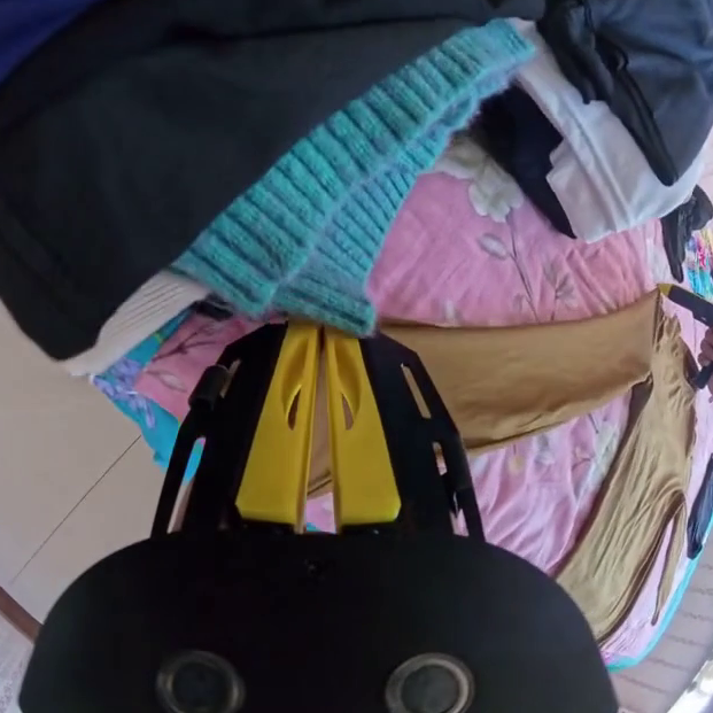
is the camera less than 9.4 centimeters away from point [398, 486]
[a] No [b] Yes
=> [b] Yes
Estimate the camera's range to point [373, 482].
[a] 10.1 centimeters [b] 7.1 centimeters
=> [b] 7.1 centimeters
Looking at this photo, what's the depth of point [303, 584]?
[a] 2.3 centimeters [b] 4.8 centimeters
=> [b] 4.8 centimeters
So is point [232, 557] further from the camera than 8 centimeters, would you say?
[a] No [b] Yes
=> [a] No
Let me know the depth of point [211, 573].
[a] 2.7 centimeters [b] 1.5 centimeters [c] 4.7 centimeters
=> [c] 4.7 centimeters
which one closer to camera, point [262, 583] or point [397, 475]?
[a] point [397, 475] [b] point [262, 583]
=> [b] point [262, 583]
